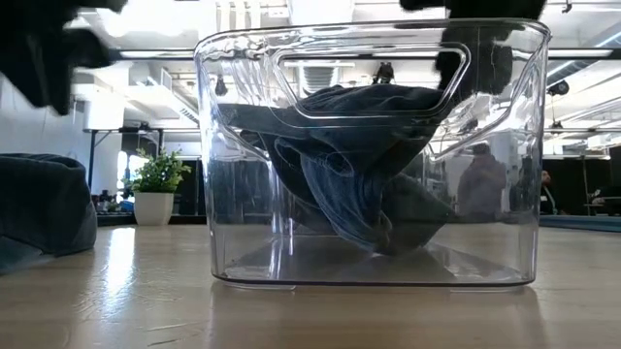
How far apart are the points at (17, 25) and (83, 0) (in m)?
0.07
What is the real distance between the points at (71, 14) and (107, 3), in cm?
4.2
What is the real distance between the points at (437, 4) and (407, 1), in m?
0.03
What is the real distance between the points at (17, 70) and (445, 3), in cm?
36.3
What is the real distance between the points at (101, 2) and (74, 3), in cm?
2.9
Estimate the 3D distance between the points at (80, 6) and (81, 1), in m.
0.01
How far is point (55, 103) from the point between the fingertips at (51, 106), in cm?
1.3
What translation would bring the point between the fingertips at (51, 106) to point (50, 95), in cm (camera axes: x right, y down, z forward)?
-1.0, -1.2, 1.1
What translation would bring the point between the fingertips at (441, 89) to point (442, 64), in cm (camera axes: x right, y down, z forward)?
-0.7, -1.1, -2.1
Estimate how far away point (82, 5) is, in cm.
30.6
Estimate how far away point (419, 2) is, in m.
0.28
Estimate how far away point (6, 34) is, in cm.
25.6
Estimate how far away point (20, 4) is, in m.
0.24
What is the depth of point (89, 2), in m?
0.30
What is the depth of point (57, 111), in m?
0.29
